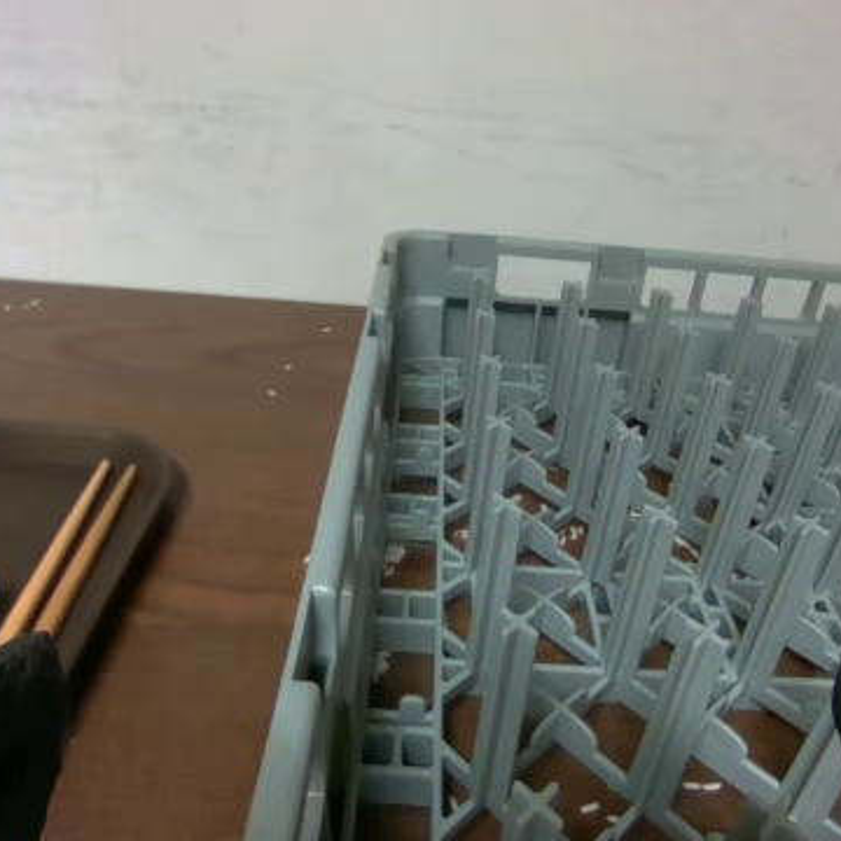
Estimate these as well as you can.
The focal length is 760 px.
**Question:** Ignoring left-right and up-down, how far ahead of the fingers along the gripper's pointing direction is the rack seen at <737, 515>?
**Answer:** About 21.3 cm

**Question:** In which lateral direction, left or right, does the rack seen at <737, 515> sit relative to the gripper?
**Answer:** Right

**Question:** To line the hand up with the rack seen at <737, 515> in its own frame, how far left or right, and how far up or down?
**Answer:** Right 12.4 cm, down 10.5 cm

